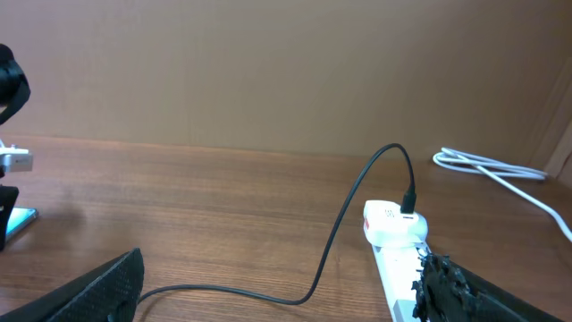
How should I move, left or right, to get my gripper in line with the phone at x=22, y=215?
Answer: Hmm, left.
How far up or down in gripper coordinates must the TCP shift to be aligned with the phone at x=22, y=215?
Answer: The gripper should go 151 millimeters down.
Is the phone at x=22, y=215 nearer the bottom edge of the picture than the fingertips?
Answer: No.
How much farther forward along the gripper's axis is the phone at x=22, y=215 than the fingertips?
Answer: The phone at x=22, y=215 is 239 millimeters ahead.
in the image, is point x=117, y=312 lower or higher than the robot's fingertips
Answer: Point x=117, y=312 is lower in the image.
